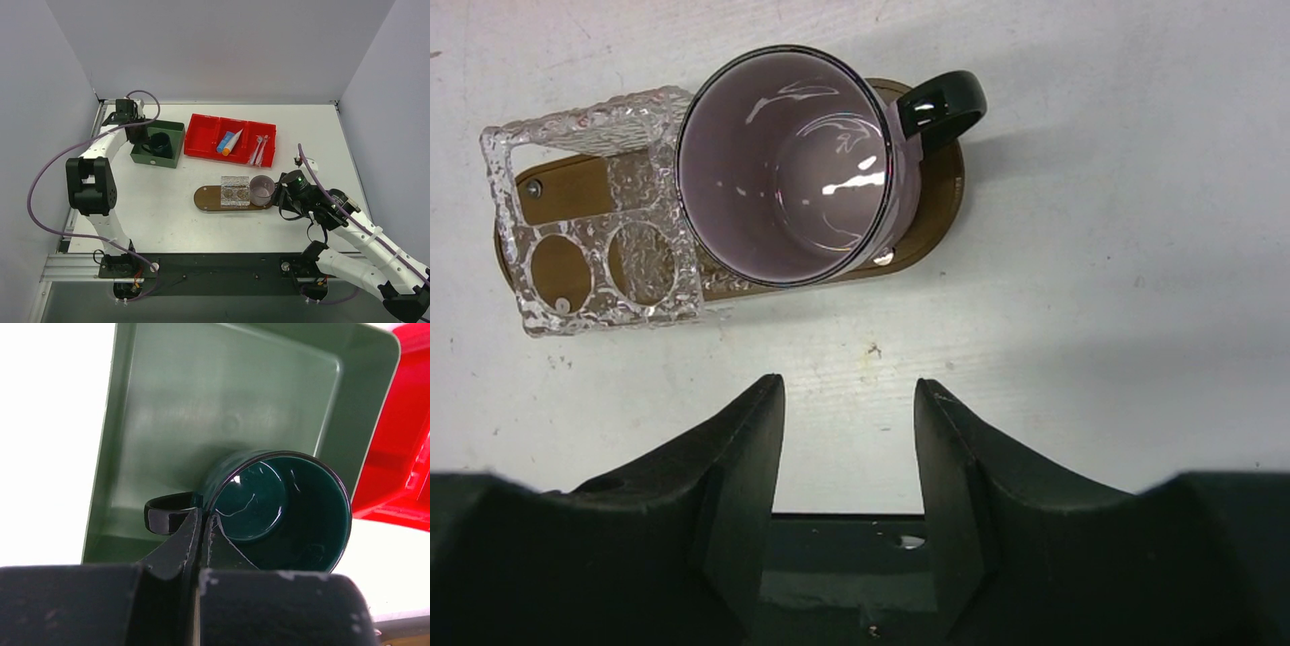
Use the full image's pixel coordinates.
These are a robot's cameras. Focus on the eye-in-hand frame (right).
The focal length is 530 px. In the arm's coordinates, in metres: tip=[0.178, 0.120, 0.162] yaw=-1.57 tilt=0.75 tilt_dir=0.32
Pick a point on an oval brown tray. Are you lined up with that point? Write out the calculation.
Oval brown tray: at (934, 217)
Spot straight below the gripper: (932, 308)
Error right in the picture: about 0.004 m
Error up in the picture: about 0.051 m
Picture right, in the arm's axes = (cos(yaw), sin(yaw)) = (cos(-1.57), sin(-1.57)) = (0.001, -1.000)
Picture up, in the arm's axes = (-sin(yaw), cos(yaw)) = (1.000, 0.001)
Move = error right * picture right + error up * picture up = 0.004 * (0.001, -1.000) + 0.051 * (1.000, 0.001) = (0.051, -0.004) m
Target = tip + move = (0.178, 0.120) + (0.051, -0.004) = (0.229, 0.116) m
Length of the move = sqrt(0.051^2 + (-0.004)^2) = 0.051 m
Lined up (within 0.02 m)? 0.051 >= 0.02, so no
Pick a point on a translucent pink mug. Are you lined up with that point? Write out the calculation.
Translucent pink mug: at (786, 162)
Spot straight below the gripper: (932, 308)
Error right in the picture: about -0.070 m
Error up in the picture: about 0.079 m
Picture right, in the arm's axes = (cos(yaw), sin(yaw)) = (cos(-1.57), sin(-1.57)) = (0.001, -1.000)
Picture up, in the arm's axes = (-sin(yaw), cos(yaw)) = (1.000, 0.001)
Move = error right * picture right + error up * picture up = -0.070 * (0.001, -1.000) + 0.079 * (1.000, 0.001) = (0.079, 0.070) m
Target = tip + move = (0.178, 0.120) + (0.079, 0.070) = (0.257, 0.190) m
Length of the move = sqrt(0.079^2 + 0.070^2) = 0.106 m
Lined up (within 0.02 m)? 0.106 >= 0.02, so no
